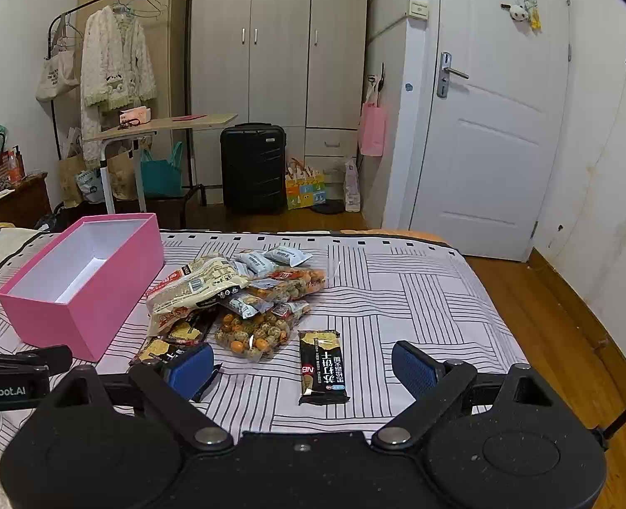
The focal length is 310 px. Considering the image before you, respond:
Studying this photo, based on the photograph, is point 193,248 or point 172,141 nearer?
point 193,248

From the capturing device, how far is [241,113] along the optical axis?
1708mm

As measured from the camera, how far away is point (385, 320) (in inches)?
18.12

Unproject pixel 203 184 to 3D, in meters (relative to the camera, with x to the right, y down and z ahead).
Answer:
(-0.691, -0.451, 1.859)

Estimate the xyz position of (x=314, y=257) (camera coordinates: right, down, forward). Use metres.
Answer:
(0.004, 0.006, 0.614)

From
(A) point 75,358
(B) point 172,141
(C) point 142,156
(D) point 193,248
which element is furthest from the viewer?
(B) point 172,141

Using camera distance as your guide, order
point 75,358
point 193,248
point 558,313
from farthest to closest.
point 558,313, point 193,248, point 75,358

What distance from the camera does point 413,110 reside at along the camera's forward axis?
1.23m

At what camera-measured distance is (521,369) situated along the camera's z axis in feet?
0.25

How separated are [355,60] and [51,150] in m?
2.03

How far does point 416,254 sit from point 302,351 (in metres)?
0.37

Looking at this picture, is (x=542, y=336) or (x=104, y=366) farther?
(x=542, y=336)

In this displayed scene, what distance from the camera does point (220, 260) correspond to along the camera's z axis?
465 millimetres

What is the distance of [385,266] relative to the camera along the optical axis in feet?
1.95

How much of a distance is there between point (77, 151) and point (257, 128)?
3.992 ft

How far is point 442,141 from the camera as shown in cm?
129.3

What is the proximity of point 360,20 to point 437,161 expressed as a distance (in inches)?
41.58

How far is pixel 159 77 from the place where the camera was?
153.2 cm

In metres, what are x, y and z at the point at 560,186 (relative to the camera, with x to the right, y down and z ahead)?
(1.355, -0.397, 1.267)

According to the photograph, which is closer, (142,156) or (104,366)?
(104,366)

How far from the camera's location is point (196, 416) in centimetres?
6.1

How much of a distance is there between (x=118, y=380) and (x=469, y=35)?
5.293 feet

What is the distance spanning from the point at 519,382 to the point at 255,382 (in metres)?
0.33
